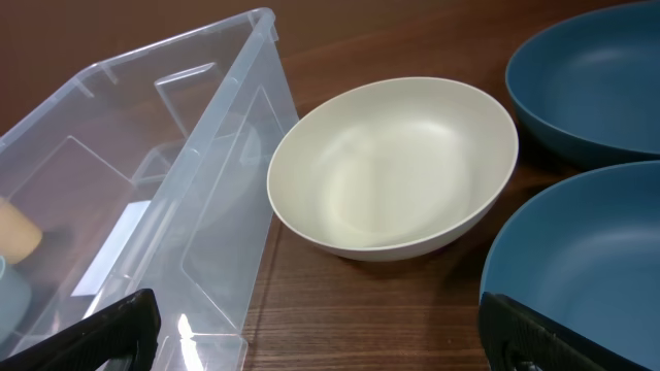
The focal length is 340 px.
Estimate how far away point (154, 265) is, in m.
0.17
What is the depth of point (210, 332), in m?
0.22
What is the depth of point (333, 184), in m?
0.32
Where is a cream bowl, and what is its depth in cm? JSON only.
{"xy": [397, 166], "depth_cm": 32.0}
